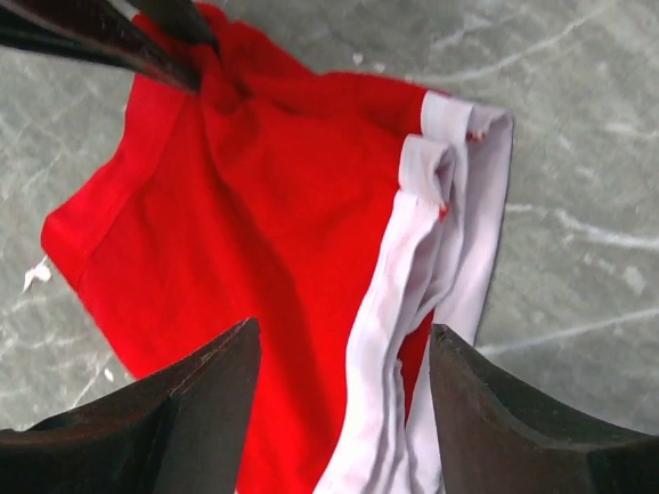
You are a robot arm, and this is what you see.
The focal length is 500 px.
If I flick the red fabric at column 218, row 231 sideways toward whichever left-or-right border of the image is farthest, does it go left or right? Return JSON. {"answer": "right"}
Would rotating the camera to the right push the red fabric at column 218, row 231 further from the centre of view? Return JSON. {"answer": "yes"}
